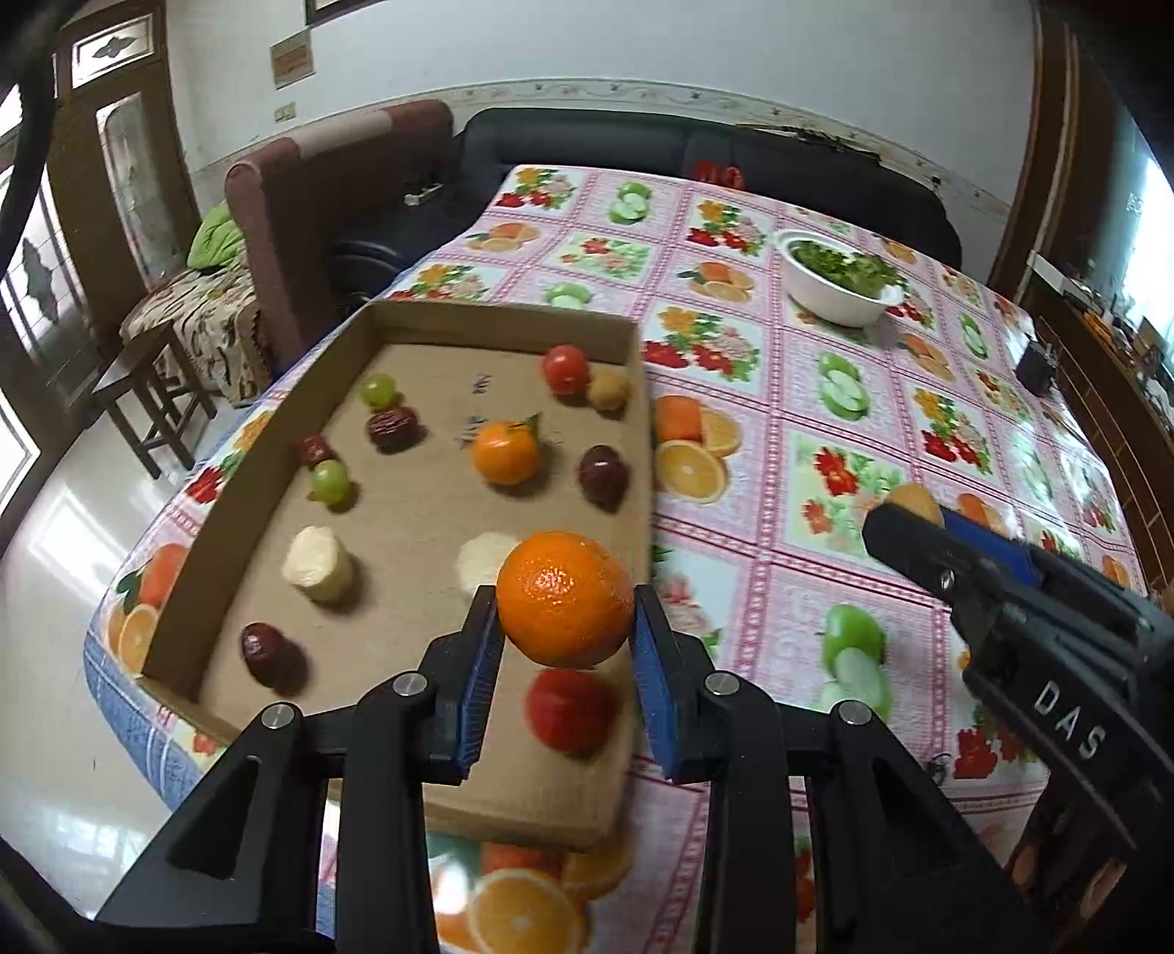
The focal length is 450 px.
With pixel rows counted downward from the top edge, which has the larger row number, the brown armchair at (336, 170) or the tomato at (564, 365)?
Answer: the tomato
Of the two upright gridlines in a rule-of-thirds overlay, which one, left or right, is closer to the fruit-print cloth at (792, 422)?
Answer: right
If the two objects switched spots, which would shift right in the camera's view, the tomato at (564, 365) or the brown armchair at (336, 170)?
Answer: the brown armchair
